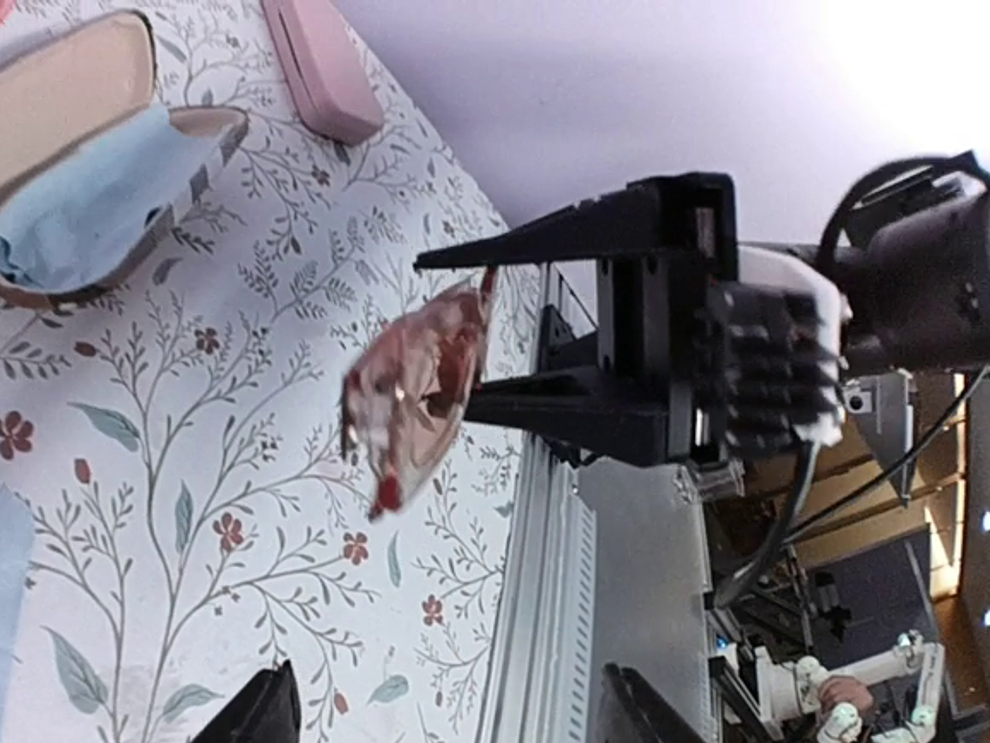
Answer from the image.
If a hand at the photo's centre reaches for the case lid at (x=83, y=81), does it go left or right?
left
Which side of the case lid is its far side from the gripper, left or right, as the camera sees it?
left
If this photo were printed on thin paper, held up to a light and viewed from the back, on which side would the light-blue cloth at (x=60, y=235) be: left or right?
right
